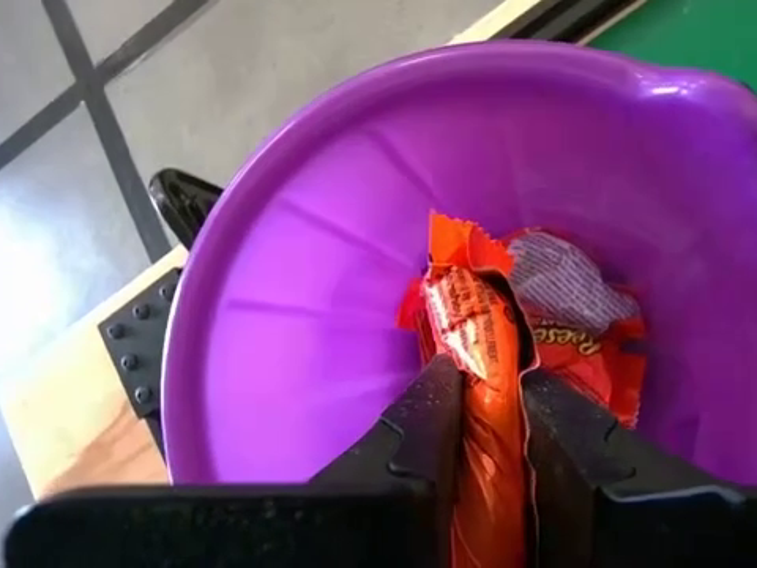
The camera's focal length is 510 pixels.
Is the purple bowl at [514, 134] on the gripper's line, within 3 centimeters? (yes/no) no
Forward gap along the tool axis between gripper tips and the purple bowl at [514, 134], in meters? The forward distance from the fingertips along the tool axis to the purple bowl at [514, 134] is 0.06 meters.
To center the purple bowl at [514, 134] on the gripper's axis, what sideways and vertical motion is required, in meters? In the gripper's frame, pointing the fingers straight at the purple bowl at [514, 134] calls for a shift of 0.01 meters right and 0.05 meters up.
